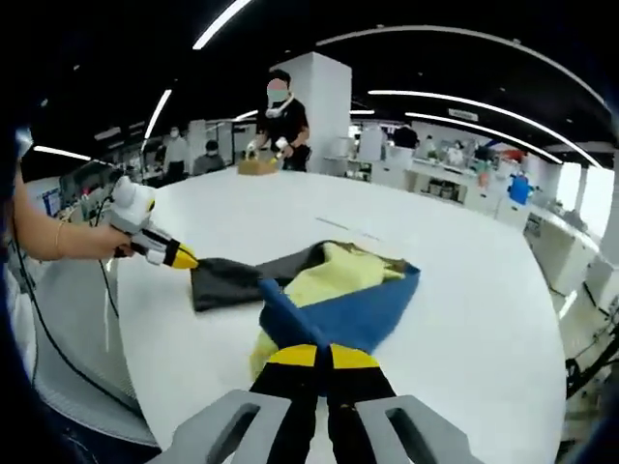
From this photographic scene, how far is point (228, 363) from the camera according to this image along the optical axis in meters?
0.206

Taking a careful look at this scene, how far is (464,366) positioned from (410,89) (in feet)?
17.587

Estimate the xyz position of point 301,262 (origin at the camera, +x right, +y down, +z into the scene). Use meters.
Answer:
(-0.036, 0.027, 0.393)

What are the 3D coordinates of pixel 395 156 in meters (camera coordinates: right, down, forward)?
(0.902, -1.108, 2.168)

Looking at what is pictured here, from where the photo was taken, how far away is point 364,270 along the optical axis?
0.301 metres

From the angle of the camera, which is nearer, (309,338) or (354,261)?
(309,338)

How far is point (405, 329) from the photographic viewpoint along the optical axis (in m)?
0.261

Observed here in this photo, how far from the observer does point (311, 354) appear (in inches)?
3.68

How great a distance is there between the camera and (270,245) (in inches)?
18.35

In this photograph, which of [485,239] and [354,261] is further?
[485,239]

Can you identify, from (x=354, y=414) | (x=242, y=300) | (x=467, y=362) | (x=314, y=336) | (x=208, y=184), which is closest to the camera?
(x=354, y=414)

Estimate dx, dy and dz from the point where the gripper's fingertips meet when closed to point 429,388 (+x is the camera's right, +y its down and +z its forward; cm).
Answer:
(11.9, 11.0, 4.8)

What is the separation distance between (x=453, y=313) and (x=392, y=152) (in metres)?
2.367

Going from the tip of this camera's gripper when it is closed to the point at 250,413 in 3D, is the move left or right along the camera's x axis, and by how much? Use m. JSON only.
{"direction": "left", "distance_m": 0.035}

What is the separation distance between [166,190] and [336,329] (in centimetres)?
157.2

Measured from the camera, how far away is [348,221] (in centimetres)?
59.4

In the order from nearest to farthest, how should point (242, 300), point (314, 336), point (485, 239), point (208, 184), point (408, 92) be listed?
point (314, 336) → point (242, 300) → point (485, 239) → point (208, 184) → point (408, 92)

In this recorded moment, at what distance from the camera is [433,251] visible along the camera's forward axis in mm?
454

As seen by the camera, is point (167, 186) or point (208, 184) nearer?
point (208, 184)

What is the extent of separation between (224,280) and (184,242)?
281 mm

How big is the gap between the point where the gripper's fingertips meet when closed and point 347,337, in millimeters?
96

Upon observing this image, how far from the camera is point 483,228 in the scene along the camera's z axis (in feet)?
2.017

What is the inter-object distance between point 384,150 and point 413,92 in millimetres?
3008

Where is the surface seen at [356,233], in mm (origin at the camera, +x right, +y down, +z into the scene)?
(96, -39, 531)

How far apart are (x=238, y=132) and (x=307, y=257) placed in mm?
6360

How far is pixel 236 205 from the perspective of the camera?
2.426ft

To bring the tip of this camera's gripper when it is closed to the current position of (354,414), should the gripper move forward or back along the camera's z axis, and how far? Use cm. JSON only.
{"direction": "back", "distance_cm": 7.5}
